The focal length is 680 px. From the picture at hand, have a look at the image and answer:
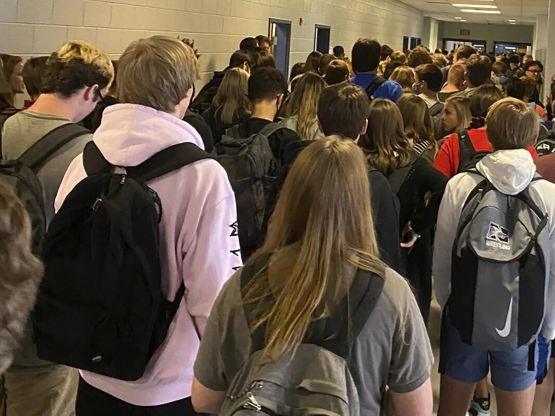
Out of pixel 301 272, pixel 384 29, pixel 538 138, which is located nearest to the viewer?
pixel 301 272

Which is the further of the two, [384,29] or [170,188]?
[384,29]

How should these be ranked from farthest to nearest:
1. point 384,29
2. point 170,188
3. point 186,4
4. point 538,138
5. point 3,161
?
point 384,29
point 186,4
point 538,138
point 3,161
point 170,188

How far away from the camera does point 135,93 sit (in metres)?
1.75

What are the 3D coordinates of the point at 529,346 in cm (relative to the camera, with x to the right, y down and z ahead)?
(89, 49, 240)

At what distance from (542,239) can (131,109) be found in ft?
4.74

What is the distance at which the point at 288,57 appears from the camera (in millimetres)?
11114

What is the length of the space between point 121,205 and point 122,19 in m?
4.81

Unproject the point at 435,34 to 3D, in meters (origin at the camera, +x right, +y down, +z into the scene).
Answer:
(6.65, -7.30, 28.57)

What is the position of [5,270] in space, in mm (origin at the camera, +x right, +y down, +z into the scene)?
(-313, 73, 784)

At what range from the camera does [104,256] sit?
1634 millimetres

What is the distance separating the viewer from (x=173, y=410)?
175 cm

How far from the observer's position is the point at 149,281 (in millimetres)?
1639

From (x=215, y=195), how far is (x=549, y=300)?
4.74 ft

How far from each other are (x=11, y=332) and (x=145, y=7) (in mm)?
6018

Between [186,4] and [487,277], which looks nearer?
[487,277]

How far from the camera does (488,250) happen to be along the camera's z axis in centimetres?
232

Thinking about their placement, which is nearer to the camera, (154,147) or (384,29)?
(154,147)

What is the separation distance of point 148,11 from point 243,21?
8.89 feet

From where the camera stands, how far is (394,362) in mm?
1368

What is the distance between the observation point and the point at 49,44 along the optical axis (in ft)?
16.4

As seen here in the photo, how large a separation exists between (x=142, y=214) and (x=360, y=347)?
621 millimetres

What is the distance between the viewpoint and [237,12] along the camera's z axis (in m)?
8.70
